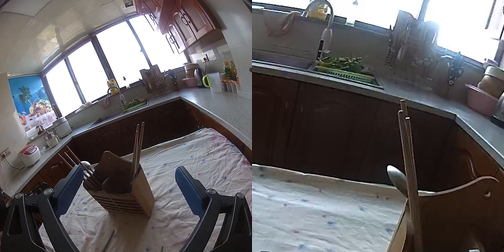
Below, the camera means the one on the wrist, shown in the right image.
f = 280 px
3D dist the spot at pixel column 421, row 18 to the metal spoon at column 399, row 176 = 1.80 m.
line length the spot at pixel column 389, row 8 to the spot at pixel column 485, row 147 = 1.22 m.
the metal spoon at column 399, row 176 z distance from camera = 0.24 m.
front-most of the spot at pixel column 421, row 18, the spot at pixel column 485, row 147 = The spot at pixel column 485, row 147.
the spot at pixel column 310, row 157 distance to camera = 1.29 m.
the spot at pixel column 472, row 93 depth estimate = 1.65 m.
